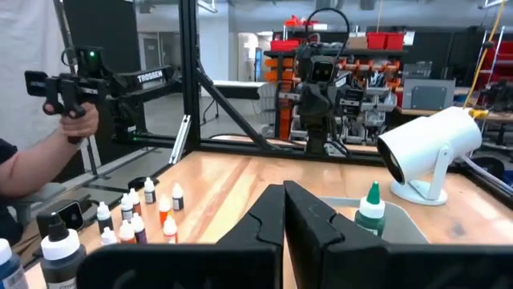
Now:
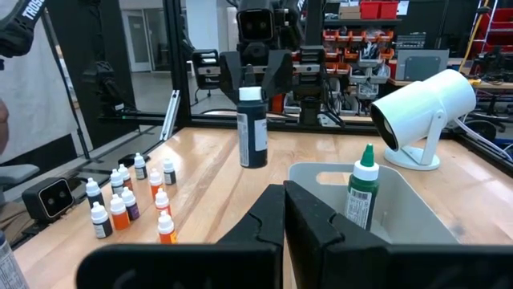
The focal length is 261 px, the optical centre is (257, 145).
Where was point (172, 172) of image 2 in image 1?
[180, 198]
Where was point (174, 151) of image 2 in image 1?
[182, 175]
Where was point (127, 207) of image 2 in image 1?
[136, 233]
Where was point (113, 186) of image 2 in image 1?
[123, 210]
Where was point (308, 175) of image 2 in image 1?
hidden
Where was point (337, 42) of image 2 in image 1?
[344, 70]
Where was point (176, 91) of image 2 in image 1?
[187, 116]
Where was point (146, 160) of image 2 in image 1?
[155, 184]
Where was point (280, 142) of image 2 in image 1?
[286, 170]
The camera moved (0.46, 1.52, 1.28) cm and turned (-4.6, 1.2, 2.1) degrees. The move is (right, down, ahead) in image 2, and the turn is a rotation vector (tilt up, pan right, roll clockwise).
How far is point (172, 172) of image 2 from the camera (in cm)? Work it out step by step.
Same point in image 1: (180, 198)
Lens distortion: small
Without the rotation = (180, 198) rotated by (4.6, -1.2, -2.1) degrees = (177, 180)
Parallax in y = 180 - 172 = 8 px, too small to triangulate
Depth by eye ~ 45.6 cm
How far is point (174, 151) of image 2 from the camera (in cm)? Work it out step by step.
Same point in image 1: (182, 175)
Lens distortion: small
Without the rotation = (182, 175) rotated by (4.6, -1.2, -2.1) degrees = (177, 157)
Parallax in y = 157 - 151 = 6 px, too small to triangulate
Depth by eye ~ 59.3 cm
